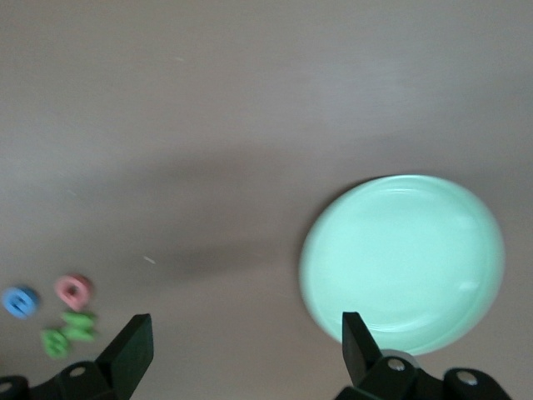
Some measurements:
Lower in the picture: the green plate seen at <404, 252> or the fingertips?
The fingertips.

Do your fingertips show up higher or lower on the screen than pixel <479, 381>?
Higher.

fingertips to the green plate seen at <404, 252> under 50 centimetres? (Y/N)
Y.

